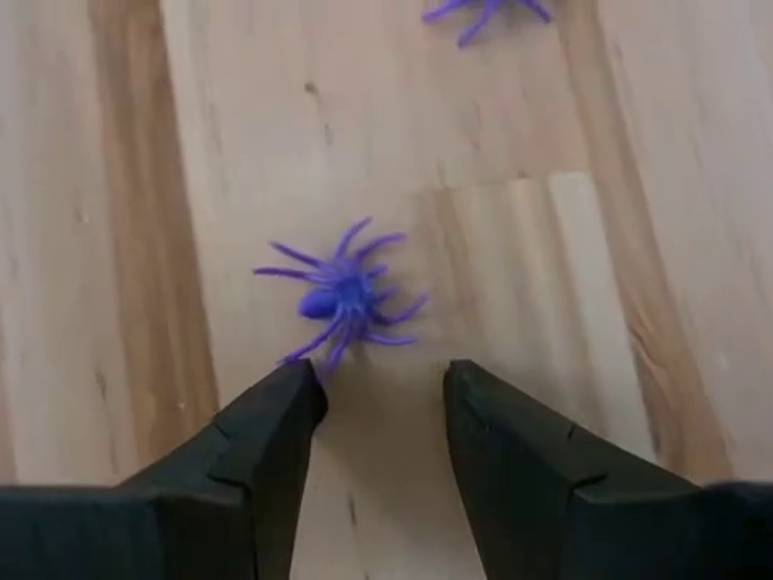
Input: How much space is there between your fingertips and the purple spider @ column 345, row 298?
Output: about 0.020 m
